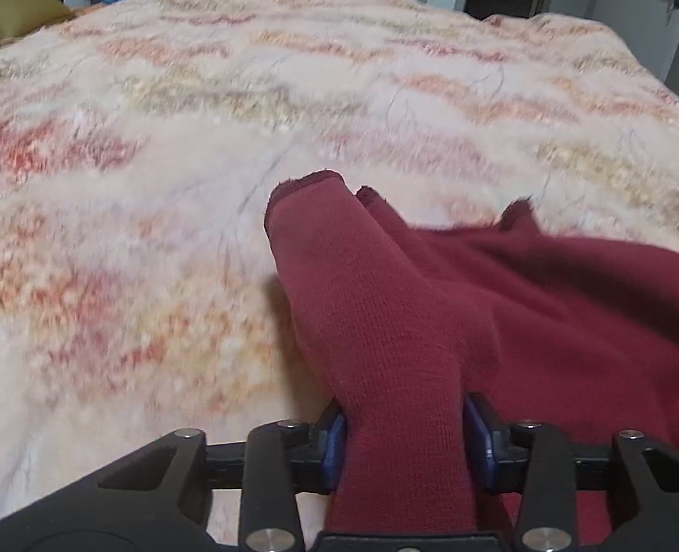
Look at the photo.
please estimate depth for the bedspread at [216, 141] Around 41.8 cm
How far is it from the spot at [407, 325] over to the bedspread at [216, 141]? Around 33.1 cm
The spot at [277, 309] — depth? Around 26.8 cm
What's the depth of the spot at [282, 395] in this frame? Around 22.3 cm
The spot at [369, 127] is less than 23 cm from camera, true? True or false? False
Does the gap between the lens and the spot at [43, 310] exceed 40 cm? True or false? False
